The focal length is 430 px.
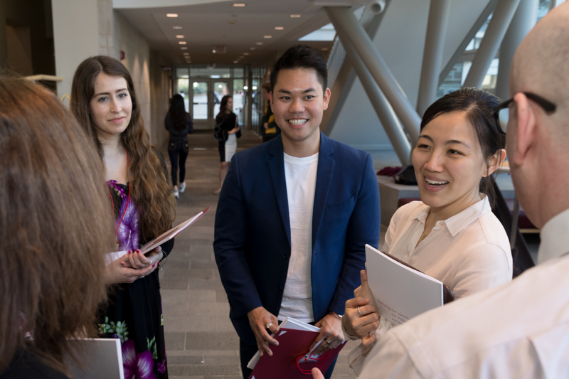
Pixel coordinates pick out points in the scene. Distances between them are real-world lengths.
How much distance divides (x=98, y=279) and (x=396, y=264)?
0.71 m

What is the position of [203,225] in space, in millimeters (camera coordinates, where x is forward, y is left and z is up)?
(7031, 1324, -578)

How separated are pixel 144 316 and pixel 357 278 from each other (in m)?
0.97

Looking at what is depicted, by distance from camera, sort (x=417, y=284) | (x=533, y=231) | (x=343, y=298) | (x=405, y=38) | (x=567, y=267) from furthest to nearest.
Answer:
(x=405, y=38) → (x=533, y=231) → (x=343, y=298) → (x=417, y=284) → (x=567, y=267)

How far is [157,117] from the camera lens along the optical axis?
16.8 meters

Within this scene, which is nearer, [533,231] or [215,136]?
[533,231]

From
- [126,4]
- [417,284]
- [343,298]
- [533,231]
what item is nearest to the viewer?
[417,284]

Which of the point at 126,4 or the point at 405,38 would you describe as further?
the point at 405,38

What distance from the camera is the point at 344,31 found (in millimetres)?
8266

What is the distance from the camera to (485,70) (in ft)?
23.3

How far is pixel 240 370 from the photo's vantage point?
3.09 m

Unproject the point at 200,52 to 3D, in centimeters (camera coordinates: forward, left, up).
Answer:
(1983, 383, 629)

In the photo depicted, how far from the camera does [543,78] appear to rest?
66cm

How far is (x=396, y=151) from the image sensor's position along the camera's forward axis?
8.39 meters

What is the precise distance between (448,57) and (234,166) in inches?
470

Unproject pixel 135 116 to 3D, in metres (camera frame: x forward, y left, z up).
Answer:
(2.22, 0.76, 0.38)

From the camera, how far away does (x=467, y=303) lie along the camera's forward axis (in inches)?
24.1

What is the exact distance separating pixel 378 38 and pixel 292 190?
9.54 metres

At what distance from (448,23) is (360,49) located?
4405 millimetres

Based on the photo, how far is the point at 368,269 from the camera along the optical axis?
1274mm

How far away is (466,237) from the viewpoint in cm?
126

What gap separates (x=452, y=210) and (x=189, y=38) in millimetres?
14613

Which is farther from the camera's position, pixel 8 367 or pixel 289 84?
pixel 289 84
